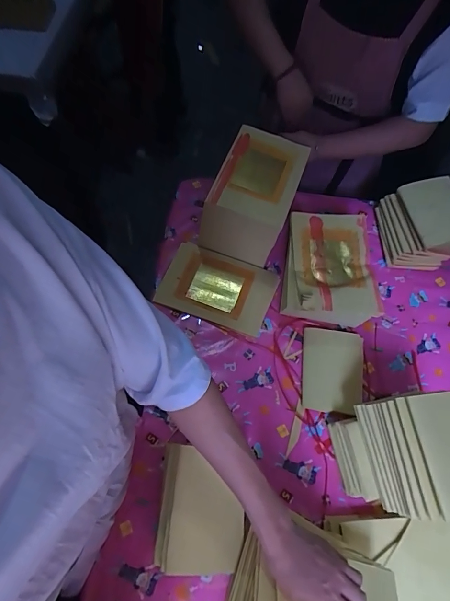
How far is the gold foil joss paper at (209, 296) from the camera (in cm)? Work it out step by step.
Endpoints: (167, 270), (268, 307)
True span ≈ 23.8 cm
Apparent span = sqrt((268 - 167)^2 + (307 - 270)^2) = 108 px
Focal length ≈ 370 px
Depth = focal length * true span / apparent span = 370 * 23.8 / 108 = 81.5 cm
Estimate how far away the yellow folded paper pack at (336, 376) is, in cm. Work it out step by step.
Endpoints: (327, 329), (327, 413)
True span ≈ 16.7 cm
Apparent span = 413 - 329 = 84 px
Depth = focal length * true span / apparent span = 370 * 16.7 / 84 = 73.6 cm
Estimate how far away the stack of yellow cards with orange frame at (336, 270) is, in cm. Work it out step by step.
Endpoints: (330, 214), (330, 324)
True span ≈ 23.4 cm
Apparent span = 324 - 214 = 110 px
Depth = focal length * true span / apparent span = 370 * 23.4 / 110 = 78.7 cm
